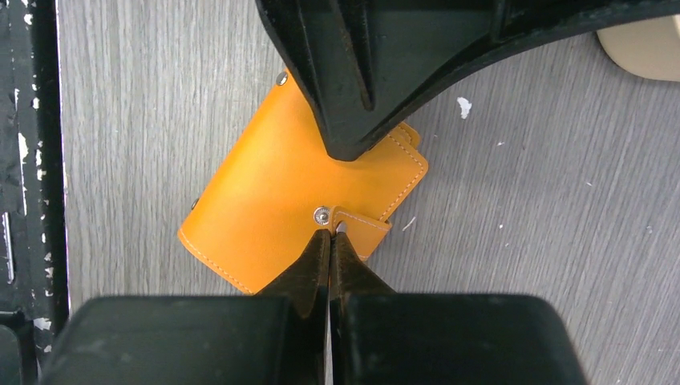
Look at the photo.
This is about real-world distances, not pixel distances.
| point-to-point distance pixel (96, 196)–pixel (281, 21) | 13 cm. |
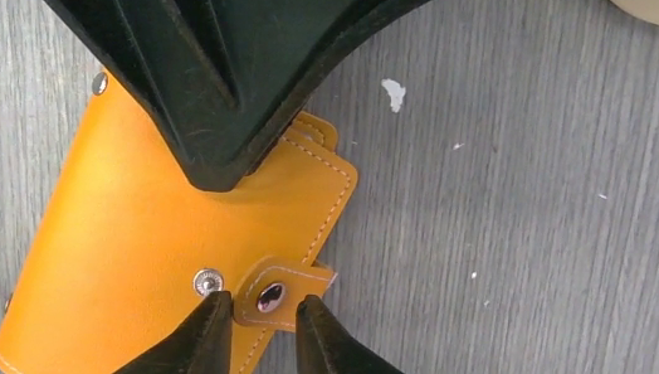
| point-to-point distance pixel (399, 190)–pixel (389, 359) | 6 cm. |
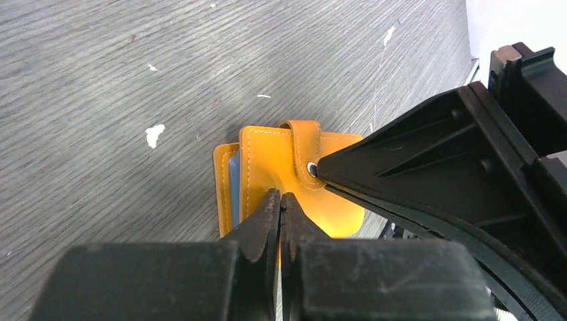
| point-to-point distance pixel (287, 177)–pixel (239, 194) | 3 cm. |
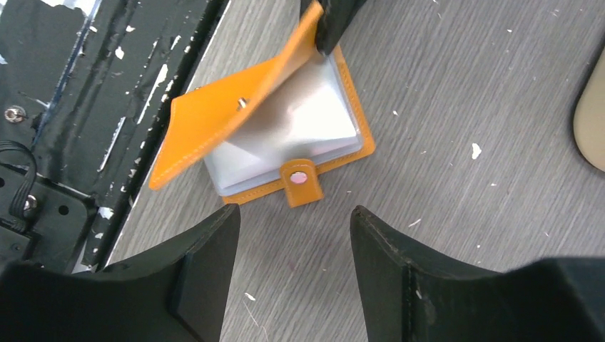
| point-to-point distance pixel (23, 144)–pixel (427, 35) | 26 cm. |
